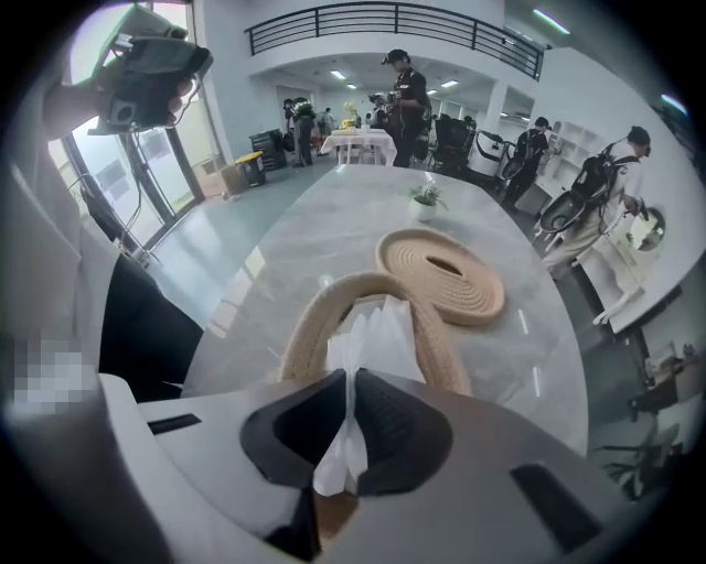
What's the depth to point (352, 271)? -> In this image, the depth of point (352, 271) is roughly 25.7 centimeters.
checking depth order, point (230, 350) or point (377, 248) nearer the camera? -> Of point (230, 350) and point (377, 248), nearest the camera position is point (230, 350).
I need to know which is nearer the camera, point (505, 302) or point (419, 174). -> Point (505, 302) and point (419, 174) differ in depth, and the closer of them is point (505, 302).
Tell me how far into the scene point (233, 354) sits, measured from the camera. -> Point (233, 354) is at a depth of 17.7 centimeters.
